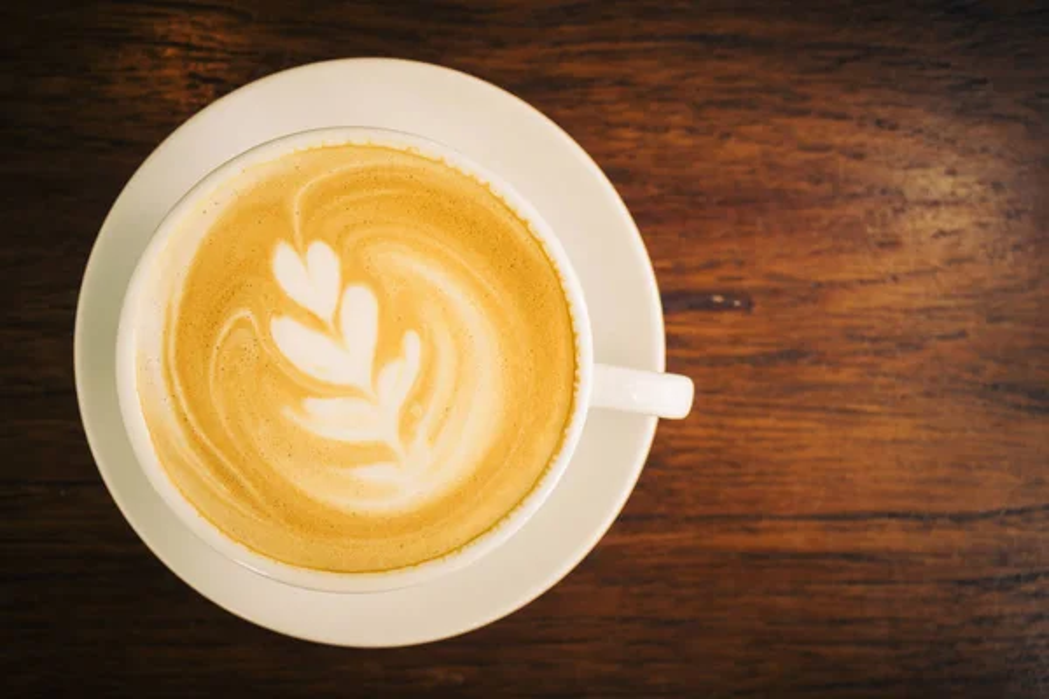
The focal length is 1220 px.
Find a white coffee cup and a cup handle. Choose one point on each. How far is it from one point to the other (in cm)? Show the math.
White coffee cup: pixel (175, 264), depth ~ 29.1 cm
Cup handle: pixel (642, 392), depth ~ 29.6 cm
Offset across the image ~ 11.6 cm
Depth offset = 29.6 - 29.1 = 0.5 cm
Total distance = sqrt(offset across the image**2 + depth offset**2) = sqrt(11.6**2 + 0.5**2) = 11.6 cm
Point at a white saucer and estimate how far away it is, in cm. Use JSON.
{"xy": [542, 186], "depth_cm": 32.3}
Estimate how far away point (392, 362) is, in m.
0.297
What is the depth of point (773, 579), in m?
0.361
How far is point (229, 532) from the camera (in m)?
0.298
